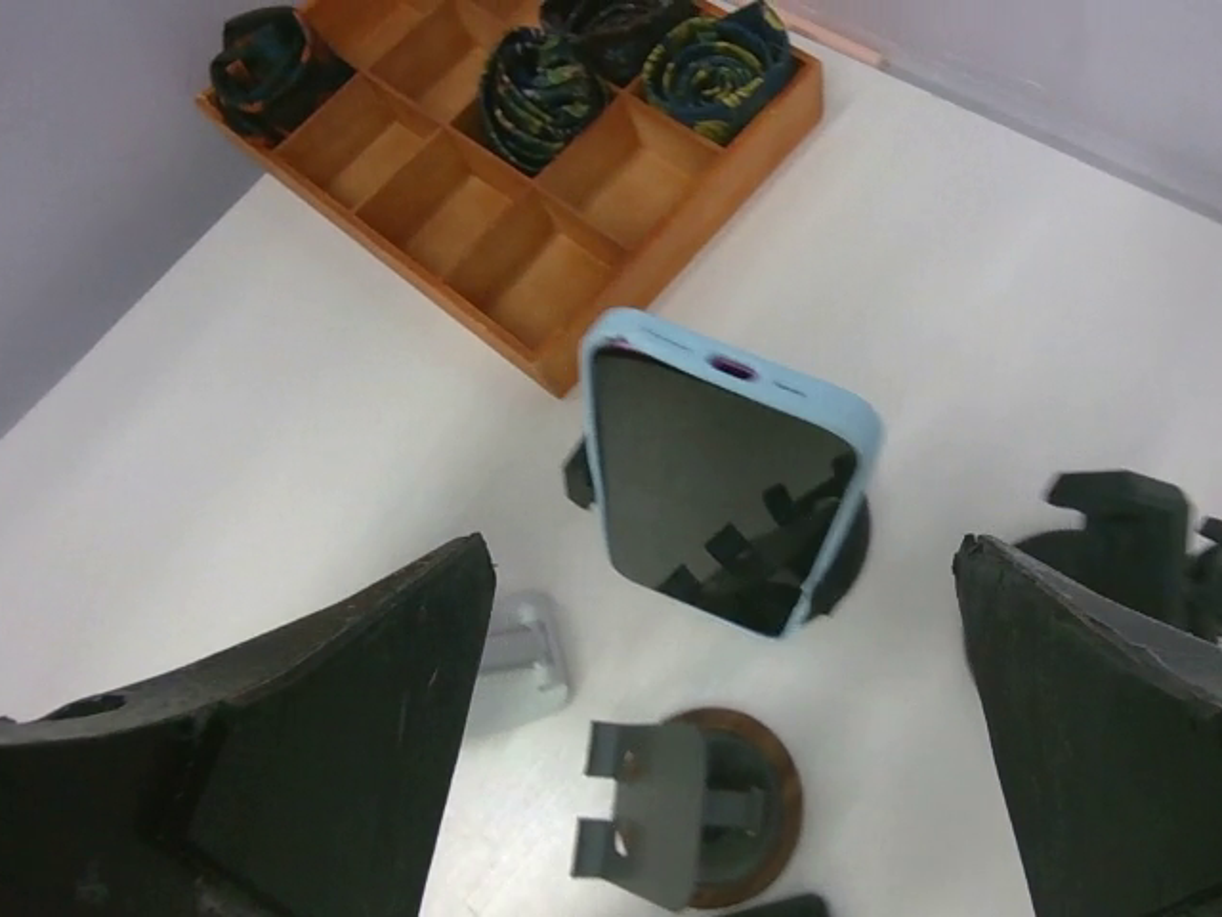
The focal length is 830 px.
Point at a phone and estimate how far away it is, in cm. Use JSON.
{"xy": [732, 444], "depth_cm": 20.5}
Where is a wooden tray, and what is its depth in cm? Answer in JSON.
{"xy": [529, 253], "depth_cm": 53.2}
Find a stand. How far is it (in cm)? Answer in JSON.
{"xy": [692, 845], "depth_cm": 30.0}
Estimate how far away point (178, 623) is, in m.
0.48
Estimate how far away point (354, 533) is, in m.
0.49
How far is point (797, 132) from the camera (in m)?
0.53
